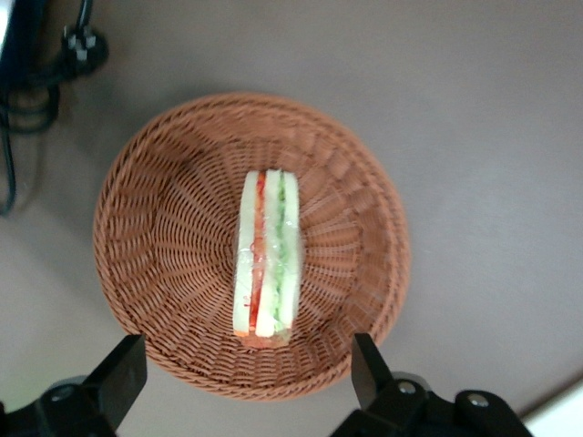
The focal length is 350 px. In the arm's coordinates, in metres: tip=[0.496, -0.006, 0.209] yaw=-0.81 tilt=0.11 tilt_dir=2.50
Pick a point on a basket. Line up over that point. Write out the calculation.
Basket: at (164, 209)
Going straight down, the gripper lands at: (295, 257)
Gap right in the picture ≈ -0.144 m
Gap up in the picture ≈ 0.029 m
Picture right, in the arm's axes = (cos(yaw), sin(yaw)) = (cos(-0.81), sin(-0.81)) = (0.689, -0.724)
Picture up, in the arm's axes = (-sin(yaw), cos(yaw)) = (0.724, 0.689)
Move = gap right · picture right + gap up · picture up = -0.144 · (0.689, -0.724) + 0.029 · (0.724, 0.689) = (-0.078, 0.124) m
New position = tip + move = (0.496, -0.006) + (-0.078, 0.124) = (0.418, 0.118) m
Distance to move = √((-0.078)² + 0.124²) = 0.146 m
Lined up to begin with (within 0.02 m)? 0.146 ≥ 0.02, so no
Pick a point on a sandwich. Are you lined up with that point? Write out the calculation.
Sandwich: at (267, 259)
Going straight down, the gripper lands at: (295, 257)
Gap right in the picture ≈ -0.023 m
Gap up in the picture ≈ 0.001 m
Picture right, in the arm's axes = (cos(yaw), sin(yaw)) = (cos(-0.81), sin(-0.81)) = (0.689, -0.724)
Picture up, in the arm's axes = (-sin(yaw), cos(yaw)) = (0.724, 0.689)
Move = gap right · picture right + gap up · picture up = -0.023 · (0.689, -0.724) + 0.001 · (0.724, 0.689) = (-0.015, 0.017) m
New position = tip + move = (0.496, -0.006) + (-0.015, 0.017) = (0.481, 0.011) m
Distance to move = √((-0.015)² + 0.017²) = 0.023 m
Lined up (within 0.02 m)? 0.023 ≥ 0.02, so no
